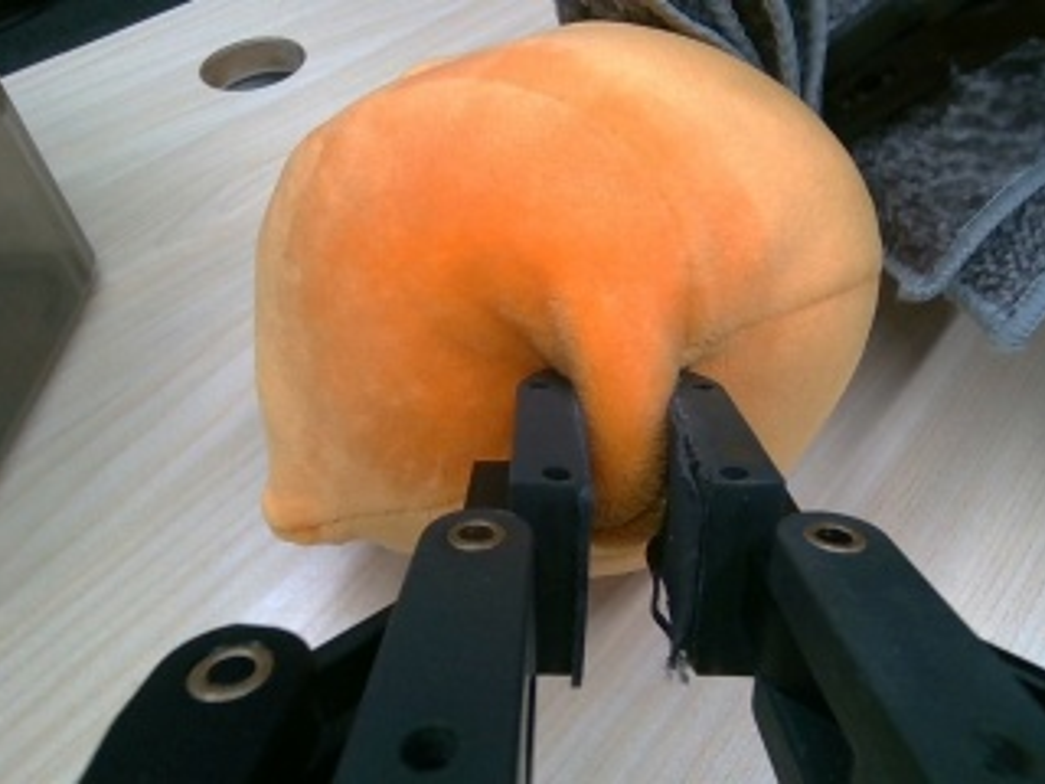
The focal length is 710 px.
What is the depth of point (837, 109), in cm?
16.8
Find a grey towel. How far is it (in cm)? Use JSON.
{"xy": [991, 181], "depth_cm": 15.2}
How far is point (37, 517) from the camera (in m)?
0.192
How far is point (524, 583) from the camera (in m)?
0.063
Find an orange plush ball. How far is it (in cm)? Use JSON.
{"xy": [550, 259], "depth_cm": 9.1}
